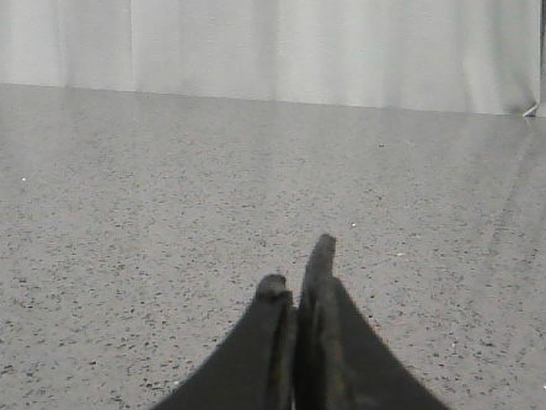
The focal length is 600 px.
Of the pair the point at x=267, y=245 and the point at x=390, y=337, the one farther out is the point at x=267, y=245.
The distance between the lens and the point at x=108, y=27 is 76.5 centimetres.
The Euclidean distance from the point at x=471, y=347 to the point at x=390, y=337 measures 3.8 centimetres.
The photo places the point at x=263, y=19 at a depth of 75.0 centimetres.
Looking through the camera, the point at x=471, y=347 is about 28.7 centimetres away.
